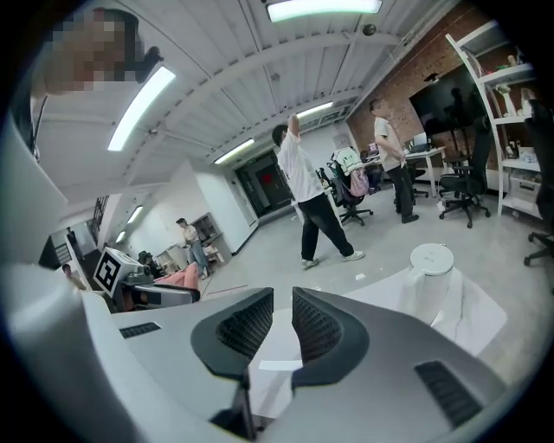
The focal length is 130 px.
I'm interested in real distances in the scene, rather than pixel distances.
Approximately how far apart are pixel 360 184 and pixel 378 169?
6.778ft

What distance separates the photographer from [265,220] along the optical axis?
18.894 feet

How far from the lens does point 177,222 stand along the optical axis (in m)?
2.658

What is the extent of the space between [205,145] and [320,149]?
12.835 feet

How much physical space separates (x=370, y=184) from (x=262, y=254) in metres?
3.376

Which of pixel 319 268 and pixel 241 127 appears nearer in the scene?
pixel 319 268

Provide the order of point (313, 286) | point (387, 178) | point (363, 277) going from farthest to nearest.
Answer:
point (387, 178) > point (313, 286) > point (363, 277)

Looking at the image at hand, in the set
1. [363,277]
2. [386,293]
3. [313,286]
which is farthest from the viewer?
[313,286]

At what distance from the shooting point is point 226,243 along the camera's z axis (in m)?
3.407

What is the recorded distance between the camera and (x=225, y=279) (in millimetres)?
2349

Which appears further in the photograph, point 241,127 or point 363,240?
point 241,127

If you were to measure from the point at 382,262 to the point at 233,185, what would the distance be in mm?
5134

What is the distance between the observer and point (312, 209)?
1258 mm

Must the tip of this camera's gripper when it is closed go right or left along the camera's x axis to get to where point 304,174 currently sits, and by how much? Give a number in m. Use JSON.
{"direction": "right", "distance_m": 0.230}

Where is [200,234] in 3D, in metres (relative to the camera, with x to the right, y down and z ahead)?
(-2.095, 0.249, 3.123)

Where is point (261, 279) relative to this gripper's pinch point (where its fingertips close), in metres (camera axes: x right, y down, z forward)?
(-0.268, 0.775, 1.780)

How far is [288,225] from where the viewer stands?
153.18 inches

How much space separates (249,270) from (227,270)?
795 mm

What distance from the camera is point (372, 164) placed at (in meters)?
2.886

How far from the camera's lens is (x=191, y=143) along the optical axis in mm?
2428

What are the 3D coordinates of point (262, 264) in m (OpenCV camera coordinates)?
(-0.318, 0.733, 2.334)

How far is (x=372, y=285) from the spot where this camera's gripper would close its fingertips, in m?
0.677

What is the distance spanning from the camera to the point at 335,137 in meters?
4.215

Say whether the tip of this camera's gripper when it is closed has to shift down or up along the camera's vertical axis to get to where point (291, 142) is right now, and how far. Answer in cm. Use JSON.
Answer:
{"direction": "up", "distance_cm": 75.8}

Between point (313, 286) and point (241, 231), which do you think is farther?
point (241, 231)

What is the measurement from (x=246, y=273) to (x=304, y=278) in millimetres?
1204

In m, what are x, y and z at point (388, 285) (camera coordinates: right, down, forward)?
(0.516, 0.289, 0.483)
